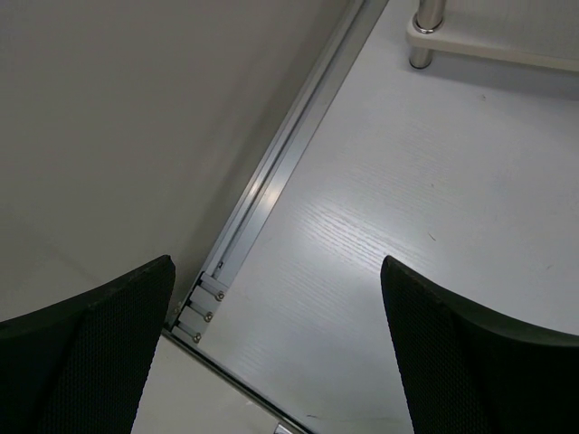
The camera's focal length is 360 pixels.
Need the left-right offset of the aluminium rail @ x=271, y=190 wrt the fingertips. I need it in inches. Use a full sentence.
Relative to the jaws, the side-to-side position of the aluminium rail @ x=271, y=190 is 0.7 inches to the left.

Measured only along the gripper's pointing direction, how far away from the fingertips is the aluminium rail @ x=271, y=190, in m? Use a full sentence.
Ignoring sideways offset, the aluminium rail @ x=271, y=190 is ahead of the fingertips along the gripper's pointing direction by 0.230 metres.

